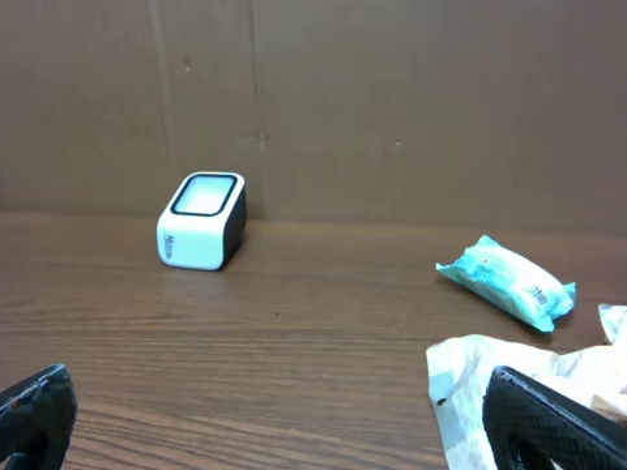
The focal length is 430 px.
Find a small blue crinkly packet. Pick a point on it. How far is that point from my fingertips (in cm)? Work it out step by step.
Where the fingertips would meet: at (276, 388), depth ~ 9.5 cm
Small blue crinkly packet: at (499, 274), depth ~ 40.4 cm
Forward = object depth - fingertip depth = 40.4 - 9.5 = 30.9 cm
Right of the fingertips ~ 21.3 cm
Down from the fingertips ~ 0.5 cm
Straight-line distance = sqrt(forward**2 + right**2 + down**2) = sqrt(30.9**2 + 21.3**2 + 0.5**2) = 37.5 cm
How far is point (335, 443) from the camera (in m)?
0.293
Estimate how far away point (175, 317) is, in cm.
43.9
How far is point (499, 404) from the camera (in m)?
0.089
